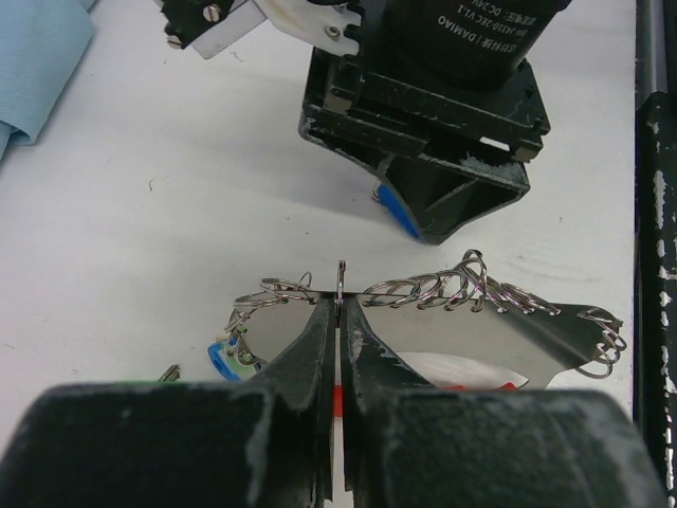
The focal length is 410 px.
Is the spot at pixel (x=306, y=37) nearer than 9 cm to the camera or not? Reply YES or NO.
NO

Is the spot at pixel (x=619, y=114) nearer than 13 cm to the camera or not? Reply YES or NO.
NO

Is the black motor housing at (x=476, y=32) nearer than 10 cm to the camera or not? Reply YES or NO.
NO

